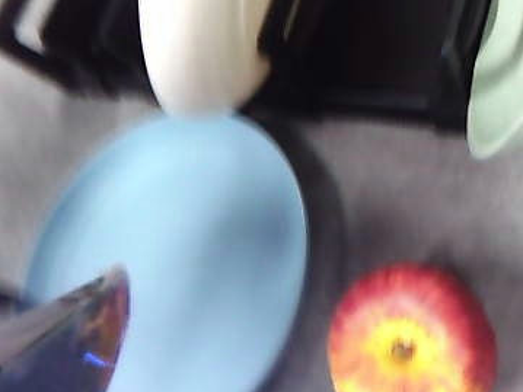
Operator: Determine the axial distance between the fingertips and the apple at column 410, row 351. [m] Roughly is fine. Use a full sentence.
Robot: The approach depth from the fingertips to the apple at column 410, row 351 is about 0.10 meters.
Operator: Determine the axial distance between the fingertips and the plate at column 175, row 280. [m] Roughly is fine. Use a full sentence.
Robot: The approach depth from the fingertips to the plate at column 175, row 280 is about 0.22 meters.
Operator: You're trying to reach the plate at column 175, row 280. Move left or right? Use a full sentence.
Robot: In this image, the plate at column 175, row 280 sits on the gripper's left.
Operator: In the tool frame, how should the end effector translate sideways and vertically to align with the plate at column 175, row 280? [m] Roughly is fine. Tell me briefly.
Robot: Shift 0.11 meters to the left and 0.13 meters down.
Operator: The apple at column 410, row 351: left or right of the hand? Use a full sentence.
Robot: For alignment with the apple at column 410, row 351, the direction of travel is right.
